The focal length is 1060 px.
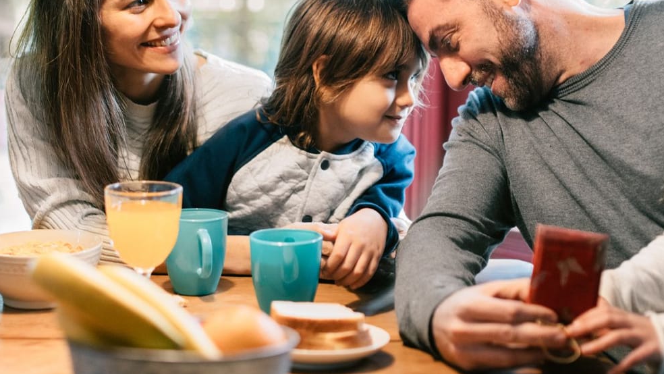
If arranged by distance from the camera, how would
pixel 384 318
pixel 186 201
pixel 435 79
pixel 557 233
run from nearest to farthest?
pixel 557 233, pixel 384 318, pixel 186 201, pixel 435 79

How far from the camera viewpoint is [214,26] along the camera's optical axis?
130 inches

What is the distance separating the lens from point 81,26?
2.07 metres

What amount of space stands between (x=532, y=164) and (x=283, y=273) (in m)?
0.55

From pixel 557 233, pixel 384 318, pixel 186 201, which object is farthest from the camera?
pixel 186 201

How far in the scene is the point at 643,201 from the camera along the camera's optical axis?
171 centimetres

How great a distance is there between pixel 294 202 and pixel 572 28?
61 cm

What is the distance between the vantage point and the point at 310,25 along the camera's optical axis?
81.1 inches

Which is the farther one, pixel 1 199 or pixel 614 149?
pixel 1 199

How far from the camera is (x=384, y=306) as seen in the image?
1.61 metres

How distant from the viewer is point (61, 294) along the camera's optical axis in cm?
93

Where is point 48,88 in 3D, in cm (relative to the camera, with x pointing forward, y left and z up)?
(210, 56, 19)

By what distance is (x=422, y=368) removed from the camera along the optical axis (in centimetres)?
127

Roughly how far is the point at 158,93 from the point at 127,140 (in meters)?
0.15

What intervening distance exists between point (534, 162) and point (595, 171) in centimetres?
11

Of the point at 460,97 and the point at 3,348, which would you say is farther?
the point at 460,97

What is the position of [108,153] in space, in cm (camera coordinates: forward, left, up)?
(207, 43, 7)

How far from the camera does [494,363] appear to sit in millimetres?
1231

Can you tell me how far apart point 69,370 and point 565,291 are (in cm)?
58

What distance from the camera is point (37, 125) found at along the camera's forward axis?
82.8 inches

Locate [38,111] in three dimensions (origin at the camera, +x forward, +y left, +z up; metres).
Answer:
(2.11, 0.58, 0.15)

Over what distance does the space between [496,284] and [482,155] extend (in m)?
0.53

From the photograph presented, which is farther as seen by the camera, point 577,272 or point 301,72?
point 301,72
